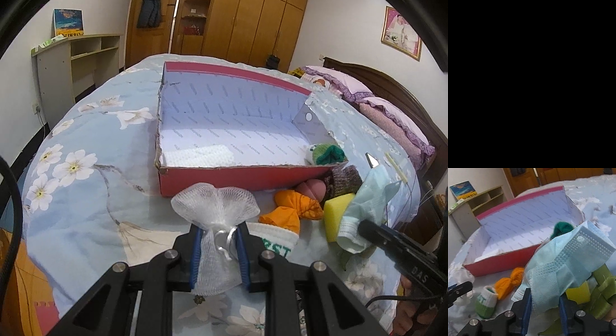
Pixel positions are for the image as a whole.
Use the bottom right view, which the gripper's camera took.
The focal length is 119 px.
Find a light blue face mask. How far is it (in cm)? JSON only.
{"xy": [564, 262], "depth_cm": 10.2}
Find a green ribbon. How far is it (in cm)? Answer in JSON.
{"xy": [607, 293], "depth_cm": 11.2}
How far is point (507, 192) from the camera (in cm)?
280.2
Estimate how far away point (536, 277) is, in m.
0.110
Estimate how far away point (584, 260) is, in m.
0.098
